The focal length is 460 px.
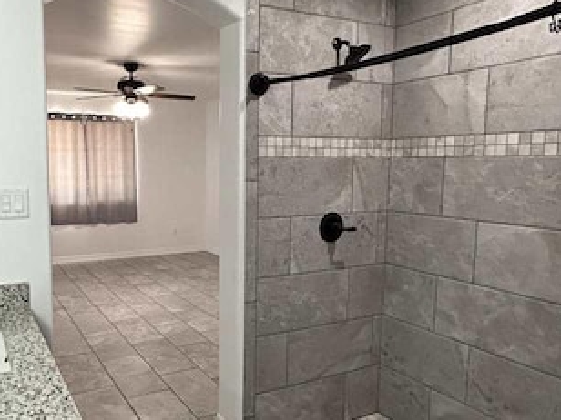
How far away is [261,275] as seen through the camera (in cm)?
224

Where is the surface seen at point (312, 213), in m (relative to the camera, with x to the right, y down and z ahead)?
(0.13, 0.02, 2.38)

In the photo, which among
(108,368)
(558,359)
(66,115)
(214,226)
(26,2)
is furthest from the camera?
(214,226)

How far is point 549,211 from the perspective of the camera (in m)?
2.06

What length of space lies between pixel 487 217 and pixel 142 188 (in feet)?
17.6

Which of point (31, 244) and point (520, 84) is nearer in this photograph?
point (31, 244)

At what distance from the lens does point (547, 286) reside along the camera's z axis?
208cm

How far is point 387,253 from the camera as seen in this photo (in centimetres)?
269

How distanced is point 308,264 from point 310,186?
396 mm

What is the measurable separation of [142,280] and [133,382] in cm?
263

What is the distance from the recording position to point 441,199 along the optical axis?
7.93ft

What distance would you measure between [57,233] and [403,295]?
5.06 metres

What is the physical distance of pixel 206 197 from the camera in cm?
737

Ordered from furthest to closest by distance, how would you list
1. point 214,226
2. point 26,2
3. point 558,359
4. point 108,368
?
point 214,226 > point 108,368 > point 558,359 > point 26,2

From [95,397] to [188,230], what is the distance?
15.7ft

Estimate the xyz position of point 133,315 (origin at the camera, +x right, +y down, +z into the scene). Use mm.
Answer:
(-1384, 985, 4052)

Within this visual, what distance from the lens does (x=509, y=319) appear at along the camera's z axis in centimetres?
220

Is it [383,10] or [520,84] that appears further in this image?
[383,10]

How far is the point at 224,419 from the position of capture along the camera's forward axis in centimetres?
234

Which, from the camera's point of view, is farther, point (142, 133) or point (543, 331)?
point (142, 133)

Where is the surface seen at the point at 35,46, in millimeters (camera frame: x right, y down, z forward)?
(-930, -620, 1592)

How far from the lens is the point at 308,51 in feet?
7.63

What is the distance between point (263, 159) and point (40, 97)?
1023 mm
